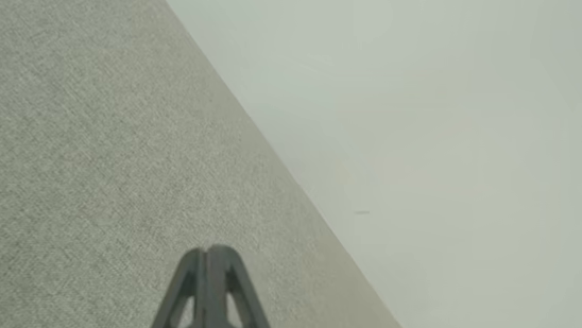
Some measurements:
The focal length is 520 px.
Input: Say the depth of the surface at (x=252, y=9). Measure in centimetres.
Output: roughly 59.6cm
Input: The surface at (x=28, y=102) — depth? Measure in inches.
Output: roughly 9.1in
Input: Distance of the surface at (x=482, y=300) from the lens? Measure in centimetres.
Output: roughly 72.7cm
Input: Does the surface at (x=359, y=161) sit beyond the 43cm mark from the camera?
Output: yes
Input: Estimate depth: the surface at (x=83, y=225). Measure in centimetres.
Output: roughly 21.9cm
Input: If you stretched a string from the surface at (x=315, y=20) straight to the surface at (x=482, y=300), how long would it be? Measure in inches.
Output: roughly 17.0in
